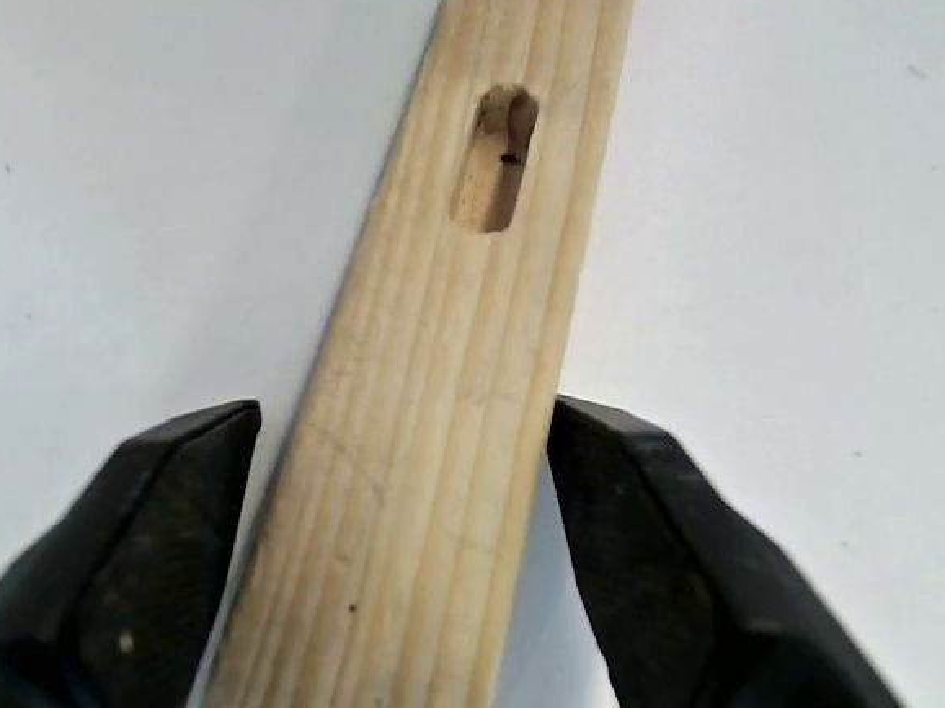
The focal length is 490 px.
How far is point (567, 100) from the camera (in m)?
0.102
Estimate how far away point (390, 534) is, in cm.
8.1
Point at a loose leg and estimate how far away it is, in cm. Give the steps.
Location: (464, 299)
Edge pixels: (340, 298), (566, 344)
Span in pixels = √((566 - 340)² + (344 - 298)²) = 231 px
Real span ≈ 4.3 cm
Depth = focal length × real span / span in pixels = 490 × 4.3 / 231 = 9.1 cm
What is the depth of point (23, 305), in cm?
11.9
